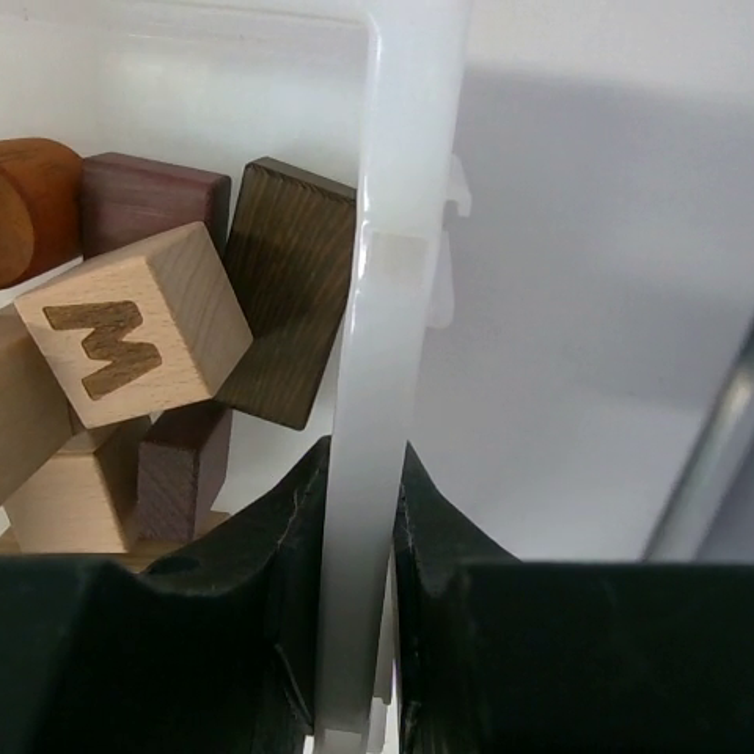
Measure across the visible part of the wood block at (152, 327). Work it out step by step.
True size ≈ 4.1 cm
Opposite edges: (53, 371), (233, 292)
Size in pixels = sqrt((233 - 53)^2 + (371 - 292)^2) = 197 px
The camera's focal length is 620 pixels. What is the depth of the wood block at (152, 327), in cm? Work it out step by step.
Distance from the camera = focal length * true size / size in pixels = 620 * 4.1 / 197 = 12.9 cm
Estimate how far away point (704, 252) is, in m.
0.178
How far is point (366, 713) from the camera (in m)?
0.106
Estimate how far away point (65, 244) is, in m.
0.136
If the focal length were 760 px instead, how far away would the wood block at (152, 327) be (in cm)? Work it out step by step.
Distance from the camera = focal length * true size / size in pixels = 760 * 4.1 / 197 = 15.8 cm
